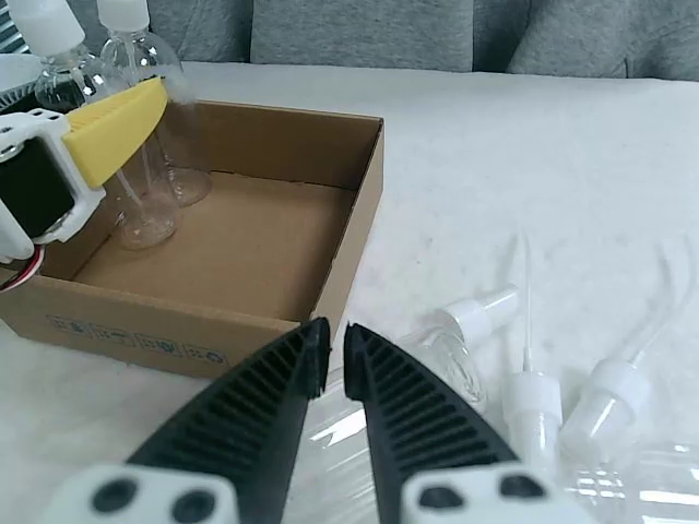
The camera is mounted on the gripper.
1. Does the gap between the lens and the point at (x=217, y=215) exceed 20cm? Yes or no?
Yes
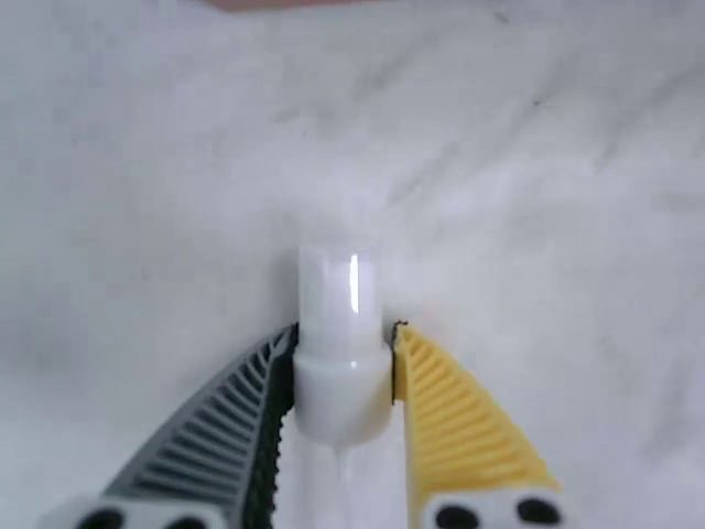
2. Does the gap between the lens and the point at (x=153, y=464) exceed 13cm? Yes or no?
No
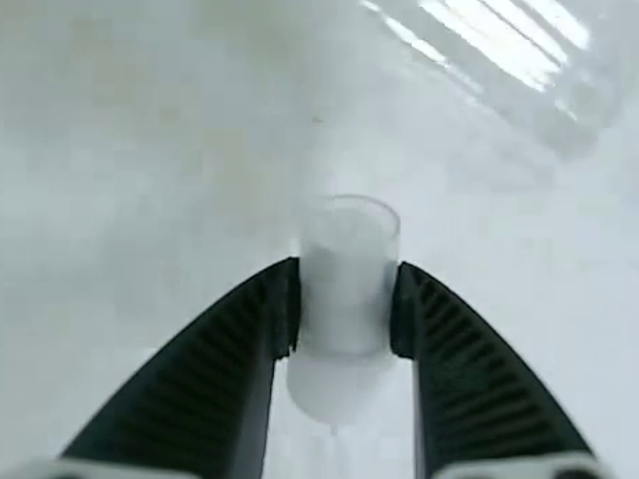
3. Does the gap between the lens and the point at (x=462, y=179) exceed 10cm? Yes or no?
Yes
